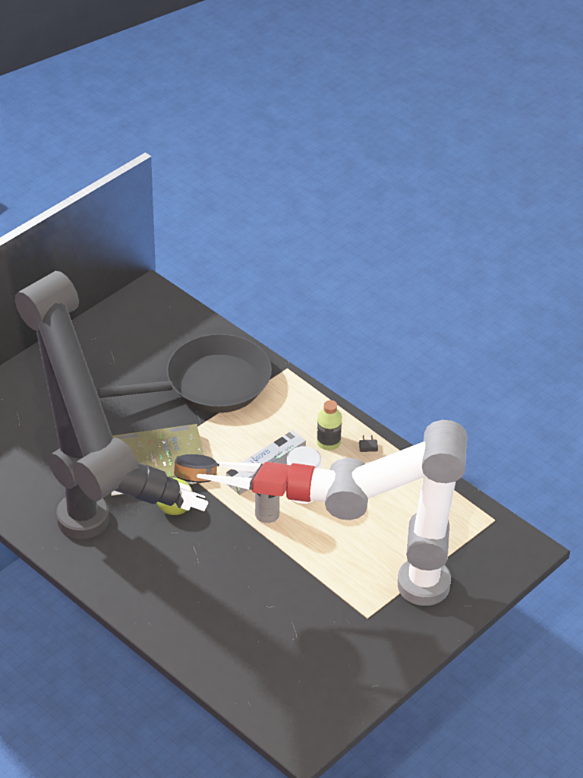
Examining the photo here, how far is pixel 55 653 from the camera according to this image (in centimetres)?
471.6

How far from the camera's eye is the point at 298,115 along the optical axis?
6.319m

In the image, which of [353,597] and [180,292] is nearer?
[353,597]

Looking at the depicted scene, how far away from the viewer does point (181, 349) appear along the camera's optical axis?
4.460m

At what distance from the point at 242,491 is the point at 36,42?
9.033 feet

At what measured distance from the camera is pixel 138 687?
4.649 metres

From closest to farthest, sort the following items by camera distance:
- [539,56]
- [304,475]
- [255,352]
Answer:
[304,475]
[255,352]
[539,56]

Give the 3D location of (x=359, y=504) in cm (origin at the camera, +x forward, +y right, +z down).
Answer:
(376.5, 13.3, 22.6)

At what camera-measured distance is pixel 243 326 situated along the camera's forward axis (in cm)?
557.9

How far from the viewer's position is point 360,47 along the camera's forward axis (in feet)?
21.668

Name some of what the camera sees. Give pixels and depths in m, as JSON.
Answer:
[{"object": "can", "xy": [194, 467], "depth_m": 3.800}, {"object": "plug", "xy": [368, 445], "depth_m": 4.285}]

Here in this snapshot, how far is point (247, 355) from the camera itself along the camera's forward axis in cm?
448.5

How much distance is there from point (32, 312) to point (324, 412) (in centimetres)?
79.8

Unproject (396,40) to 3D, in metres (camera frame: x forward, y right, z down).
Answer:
(6.638, 0.362, -1.198)

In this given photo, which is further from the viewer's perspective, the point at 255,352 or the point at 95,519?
the point at 255,352

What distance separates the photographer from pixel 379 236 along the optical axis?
588.1cm

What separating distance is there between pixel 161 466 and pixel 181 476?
39.4 centimetres

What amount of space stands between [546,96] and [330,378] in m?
1.552
